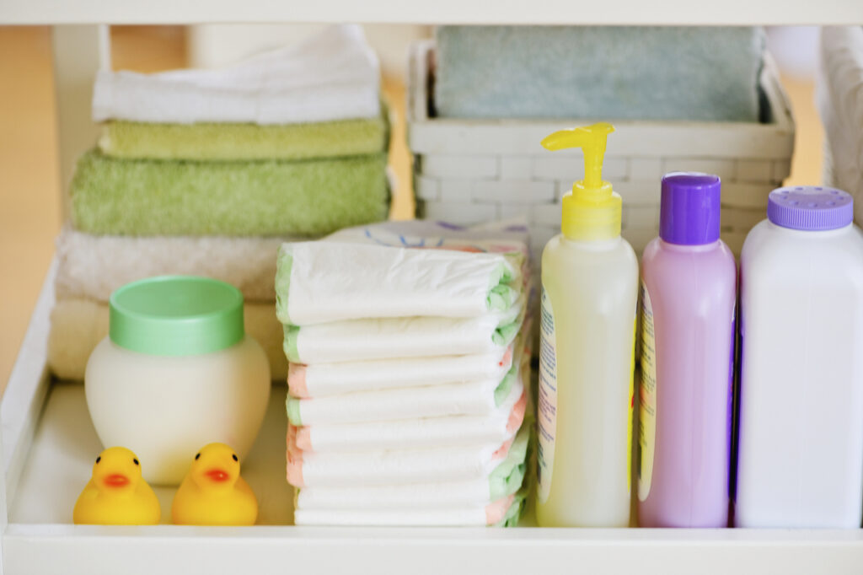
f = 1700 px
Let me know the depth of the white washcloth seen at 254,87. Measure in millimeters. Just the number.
1070

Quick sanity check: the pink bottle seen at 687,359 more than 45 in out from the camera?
No

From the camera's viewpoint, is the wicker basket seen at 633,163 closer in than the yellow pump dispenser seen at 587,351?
No

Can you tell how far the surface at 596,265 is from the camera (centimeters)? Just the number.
87.5

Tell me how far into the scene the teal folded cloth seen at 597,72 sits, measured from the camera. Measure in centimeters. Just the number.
104.3

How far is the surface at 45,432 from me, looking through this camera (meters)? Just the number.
1.030

